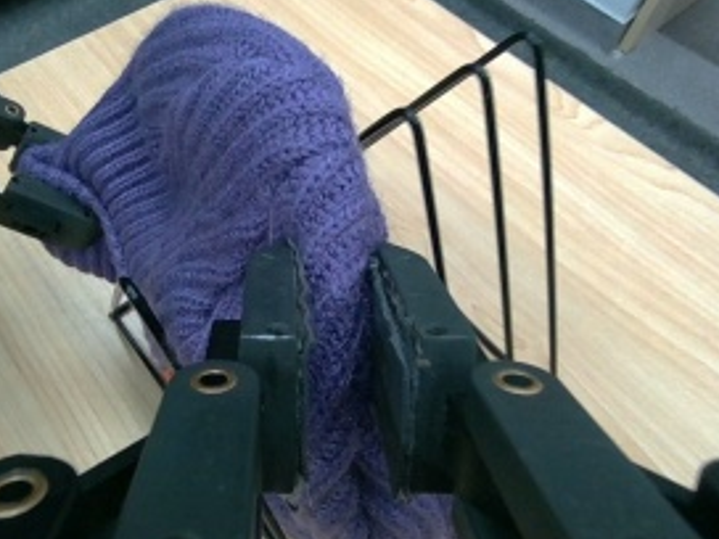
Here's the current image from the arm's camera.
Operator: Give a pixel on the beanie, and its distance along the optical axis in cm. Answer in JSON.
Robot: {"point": [241, 162], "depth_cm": 12.7}
